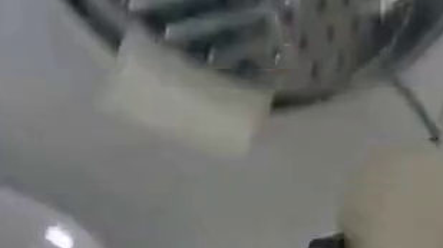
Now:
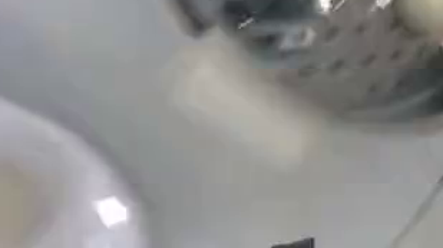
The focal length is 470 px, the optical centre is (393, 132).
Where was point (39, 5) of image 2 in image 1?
[1, 49]
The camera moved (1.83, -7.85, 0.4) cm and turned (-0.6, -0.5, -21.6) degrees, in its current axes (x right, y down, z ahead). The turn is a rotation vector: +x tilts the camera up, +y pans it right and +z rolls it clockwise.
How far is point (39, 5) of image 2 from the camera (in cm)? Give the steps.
Match in image 1: (1, 49)
Lens distortion: too large to triangulate
Depth by eye ≈ 36.2 cm
